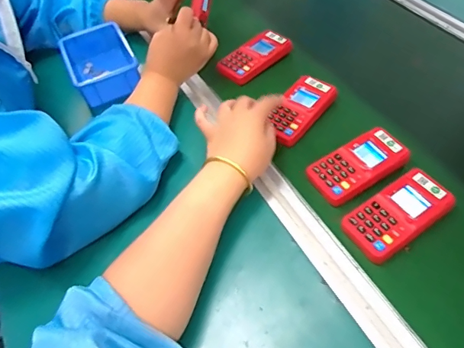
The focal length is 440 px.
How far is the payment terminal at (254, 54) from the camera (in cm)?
71.1
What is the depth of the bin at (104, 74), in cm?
69.4
